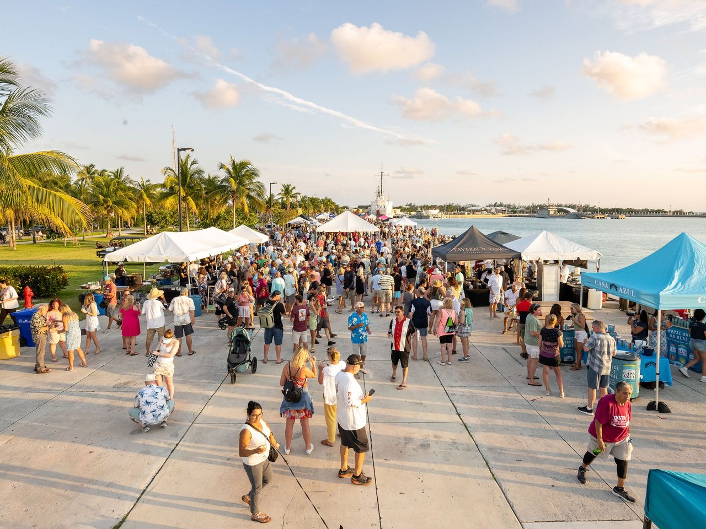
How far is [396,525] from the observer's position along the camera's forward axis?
4.71m

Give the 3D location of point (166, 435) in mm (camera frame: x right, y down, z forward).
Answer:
(-2665, 2443, 6642)

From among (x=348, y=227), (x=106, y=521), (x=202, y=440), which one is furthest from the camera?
(x=348, y=227)

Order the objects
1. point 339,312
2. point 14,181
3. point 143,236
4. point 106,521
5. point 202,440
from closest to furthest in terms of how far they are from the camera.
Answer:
point 106,521 → point 202,440 → point 14,181 → point 339,312 → point 143,236

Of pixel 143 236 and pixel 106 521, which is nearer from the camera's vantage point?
pixel 106 521

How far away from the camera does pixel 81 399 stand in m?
7.93

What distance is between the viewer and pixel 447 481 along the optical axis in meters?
5.47

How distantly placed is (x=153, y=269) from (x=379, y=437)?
23702 mm

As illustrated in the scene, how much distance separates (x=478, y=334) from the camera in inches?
482

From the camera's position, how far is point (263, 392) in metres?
8.19

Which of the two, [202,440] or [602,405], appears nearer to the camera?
[602,405]

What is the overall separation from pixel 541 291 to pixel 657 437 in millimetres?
9721

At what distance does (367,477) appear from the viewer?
17.8 ft

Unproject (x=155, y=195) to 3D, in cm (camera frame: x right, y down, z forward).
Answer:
(-2458, -854, 5785)

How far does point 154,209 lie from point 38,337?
59663 millimetres

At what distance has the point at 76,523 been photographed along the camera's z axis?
4.79 m

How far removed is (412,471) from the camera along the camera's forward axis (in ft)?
18.6

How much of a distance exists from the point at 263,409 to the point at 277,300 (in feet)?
8.10

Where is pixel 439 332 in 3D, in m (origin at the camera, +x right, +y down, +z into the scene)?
(1.77, 1.40, 9.55)

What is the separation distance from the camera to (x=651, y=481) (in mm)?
3338

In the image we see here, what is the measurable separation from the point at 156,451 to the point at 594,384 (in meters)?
6.45

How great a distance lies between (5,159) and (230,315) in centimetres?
737

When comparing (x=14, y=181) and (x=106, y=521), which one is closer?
(x=106, y=521)
